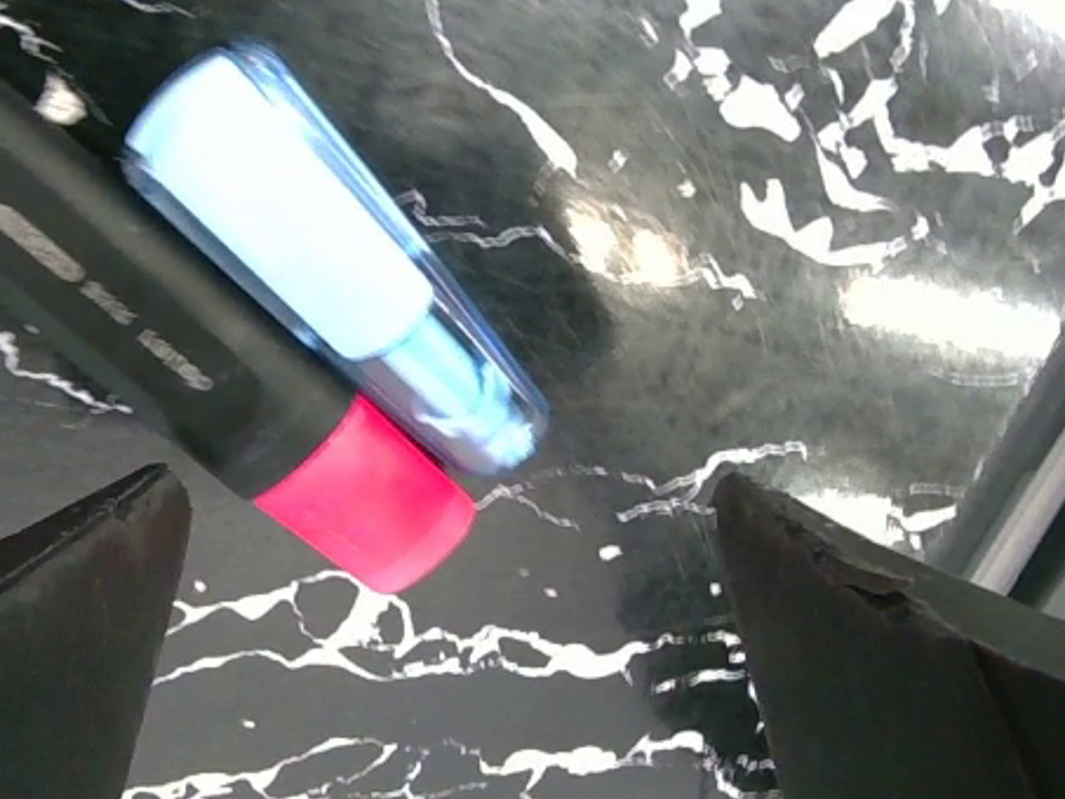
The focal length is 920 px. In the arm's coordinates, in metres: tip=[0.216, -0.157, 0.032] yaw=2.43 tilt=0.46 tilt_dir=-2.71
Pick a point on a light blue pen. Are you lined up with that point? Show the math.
Light blue pen: pixel (236, 156)
Spot straight below the gripper: (443, 460)
Error right in the picture ≈ -0.031 m
Error up in the picture ≈ 0.054 m
Picture right, in the arm's axes = (cos(yaw), sin(yaw)) = (cos(2.43), sin(2.43)) = (-0.757, 0.653)
Picture up, in the arm's axes = (-sin(yaw), cos(yaw)) = (-0.653, -0.757)
Move = error right · picture right + error up · picture up = -0.031 · (-0.757, 0.653) + 0.054 · (-0.653, -0.757) = (-0.012, -0.061) m
Goal = tip + move = (0.216, -0.157) + (-0.012, -0.061) = (0.204, -0.218) m
Length of the move = √((-0.012)² + (-0.061)²) = 0.062 m
Lined up (within 0.02 m)? 0.062 ≥ 0.02, so no
